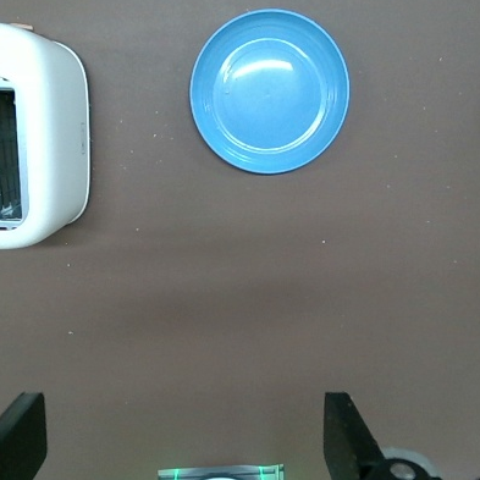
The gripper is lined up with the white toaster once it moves 210 millimetres left and 99 millimetres up.
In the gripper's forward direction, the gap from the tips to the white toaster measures 327 millimetres.
